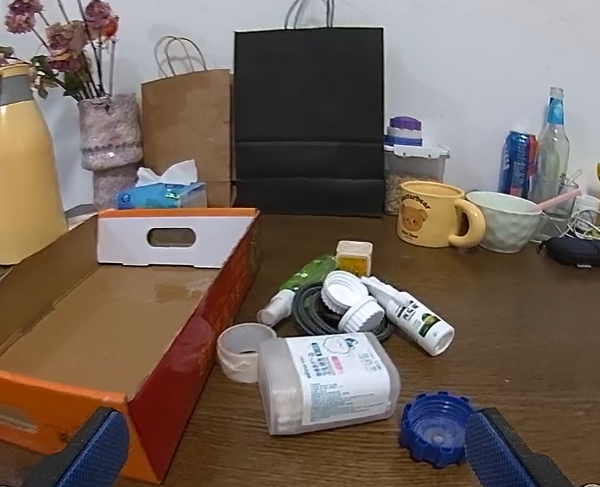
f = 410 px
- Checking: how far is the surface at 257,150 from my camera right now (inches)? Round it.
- around 27 inches
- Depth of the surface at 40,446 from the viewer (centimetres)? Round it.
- around 20 centimetres
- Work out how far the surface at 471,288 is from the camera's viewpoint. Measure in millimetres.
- around 430 millimetres
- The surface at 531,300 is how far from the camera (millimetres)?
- around 400 millimetres
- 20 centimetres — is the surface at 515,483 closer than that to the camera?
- yes
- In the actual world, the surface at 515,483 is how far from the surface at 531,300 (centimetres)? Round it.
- around 39 centimetres
